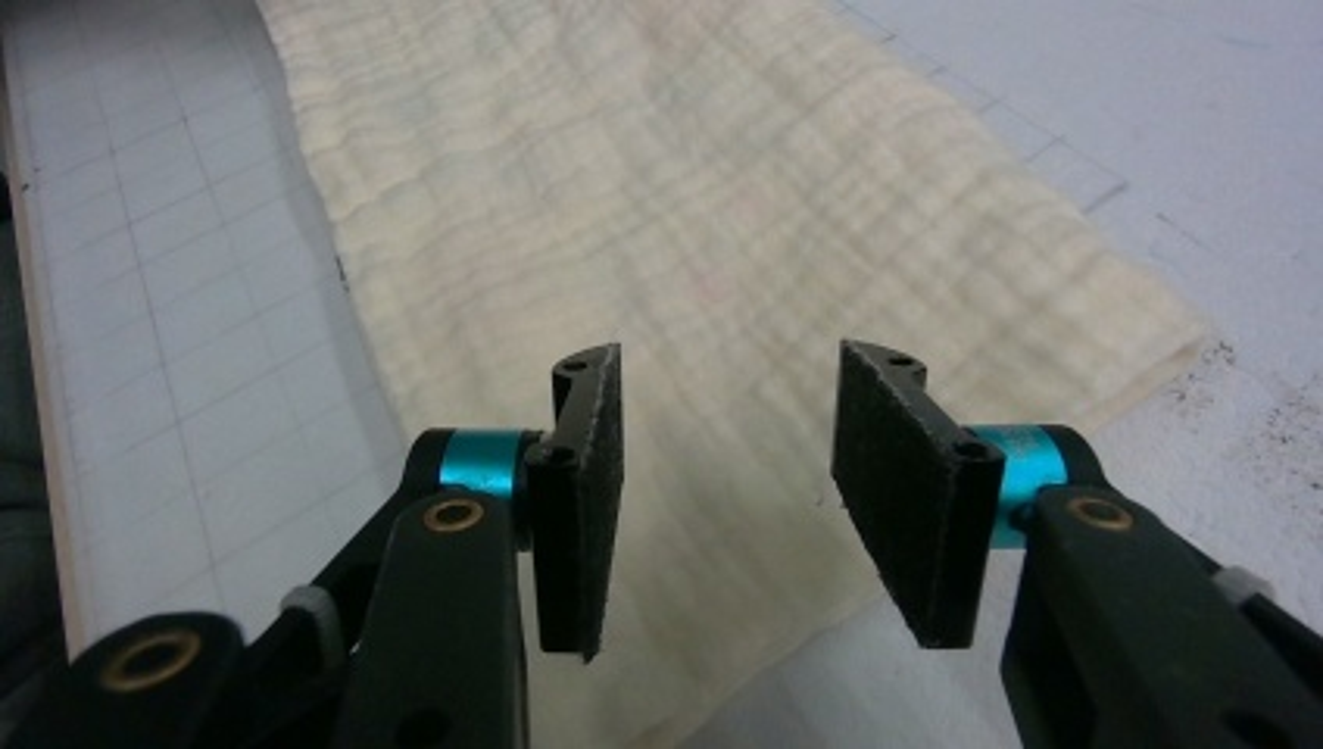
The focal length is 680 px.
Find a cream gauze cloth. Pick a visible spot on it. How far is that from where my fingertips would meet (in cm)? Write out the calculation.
Where the fingertips would meet: pixel (714, 413), depth ≈ 11.2 cm
Cream gauze cloth: pixel (663, 176), depth ≈ 17.9 cm
Ahead = object depth - fingertip depth = 17.9 - 11.2 = 6.7 cm
Right of the fingertips ≈ -0.8 cm
Down from the fingertips ≈ -5.9 cm
Distance = sqrt(ahead^2 + right^2 + down^2) = sqrt(6.7^2 + (-0.8)^2 + (-5.9)^2) = 9.0 cm
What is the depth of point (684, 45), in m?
0.207
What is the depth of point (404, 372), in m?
0.156
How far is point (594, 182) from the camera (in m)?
0.180
